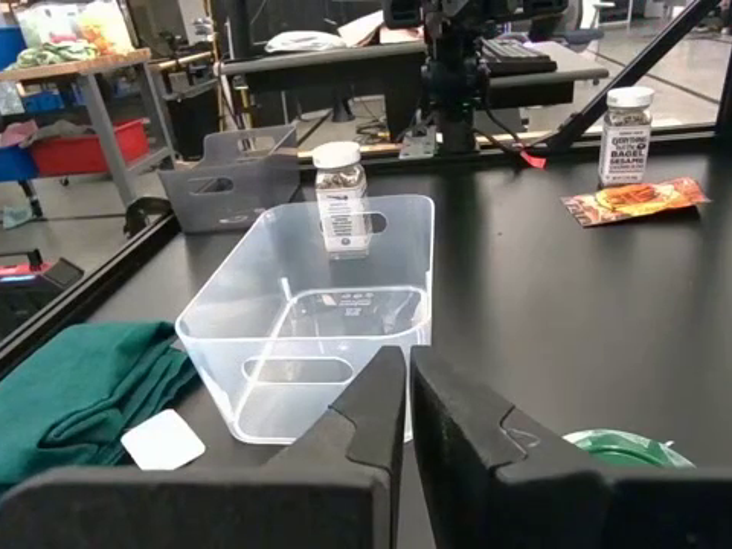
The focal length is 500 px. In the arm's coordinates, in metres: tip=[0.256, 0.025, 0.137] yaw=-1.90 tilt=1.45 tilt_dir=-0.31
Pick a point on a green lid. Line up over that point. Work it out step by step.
Green lid: pixel (622, 449)
Going straight down, the gripper lands: below the picture
Gap right in the picture ≈ 0.057 m
Gap up in the picture ≈ 0.010 m
Picture right, in the arm's axes = (cos(yaw), sin(yaw)) = (cos(-1.90), sin(-1.90)) = (-0.323, -0.946)
Picture up, in the arm's axes = (-sin(yaw), cos(yaw)) = (0.946, -0.323)
Move = gap right × picture right + gap up × picture up = 0.057 × (-0.323, -0.946) + 0.010 × (0.946, -0.323) = (-0.009, -0.057) m
New position = tip + move = (0.256, 0.025) + (-0.009, -0.057) = (0.247, -0.032) m
Distance to move = √((-0.009)² + (-0.057)²) = 0.058 m
Lined up to begin with (within 0.02 m)? 0.058 ≥ 0.02, so no
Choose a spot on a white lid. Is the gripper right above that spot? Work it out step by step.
White lid: pixel (334, 154)
Going straight down, the gripper lands: below the picture
Gap right in the picture ≈ -0.042 m
Gap up in the picture ≈ 0.376 m
Picture right, in the arm's axes = (cos(yaw), sin(yaw)) = (cos(-1.90), sin(-1.90)) = (-0.323, -0.946)
Picture up, in the arm's axes = (-sin(yaw), cos(yaw)) = (0.946, -0.323)
Move = gap right × picture right + gap up × picture up = -0.042 × (-0.323, -0.946) + 0.376 × (0.946, -0.323) = (0.369, -0.082) m
New position = tip + move = (0.256, 0.025) + (0.369, -0.082) = (0.625, -0.057) m
Distance to move = √(0.369² + (-0.082)²) = 0.378 m
Lined up (within 0.02 m)? 0.378 ≥ 0.02, so no
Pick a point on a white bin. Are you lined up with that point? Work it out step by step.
White bin: pixel (293, 313)
Going straight down, the gripper lands: below the picture
Gap right in the picture ≈ -0.086 m
Gap up in the picture ≈ 0.271 m
Picture right, in the arm's axes = (cos(yaw), sin(yaw)) = (cos(-1.90), sin(-1.90)) = (-0.323, -0.946)
Picture up, in the arm's axes = (-sin(yaw), cos(yaw)) = (0.946, -0.323)
Move = gap right × picture right + gap up × picture up = -0.086 × (-0.323, -0.946) + 0.271 × (0.946, -0.323) = (0.284, -0.006) m
New position = tip + move = (0.256, 0.025) + (0.284, -0.006) = (0.540, 0.019) m
Distance to move = √(0.284² + (-0.006)²) = 0.284 m
Lined up (within 0.02 m)? 0.284 ≥ 0.02, so no
